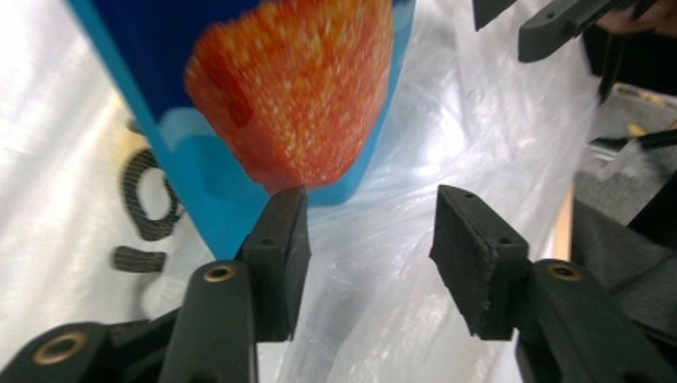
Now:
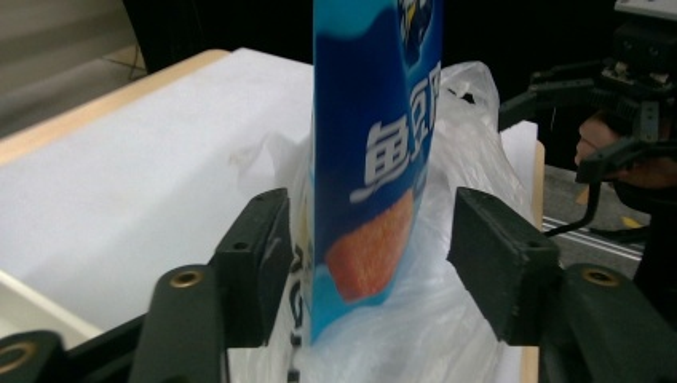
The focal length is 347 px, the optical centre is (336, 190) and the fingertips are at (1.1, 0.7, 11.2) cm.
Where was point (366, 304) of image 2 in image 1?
[317, 202]
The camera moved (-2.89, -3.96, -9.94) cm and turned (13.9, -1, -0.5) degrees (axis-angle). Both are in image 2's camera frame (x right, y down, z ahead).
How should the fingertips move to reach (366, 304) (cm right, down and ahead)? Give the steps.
Match in image 1: (317, 202)
Lens distortion: small
With the camera's turn undone = (317, 202) rotated by (-13.9, 1, 0.5) degrees = (322, 289)
Shift in x = 322 - 366 = -44 px
Pixels from centre = 322 - 336 = -14 px
Depth = (focal length * move right - pixels from centre * move ahead) / shift = (347 * (-2.89) - (-14) * (-9.94)) / (-44) = (-1002.83 - 139.16) / (-44) = -1141.99 / (-44) = 26.0 cm
Right of the camera = (x - centre x) * depth / focal length = (366 - 336) * 26.0 / 347 = 2.2 cm
Down from the camera = (y - centre y) * depth / focal length = (304 - 190) * 26.0 / 347 = 8.5 cm
From the fingertips = (right, down, depth) - fingertips = (2.2, 8.5, 26.0) - (1.1, 0.7, 11.2) = (1.1, 7.8, 14.8) cm
Between the fingers? no
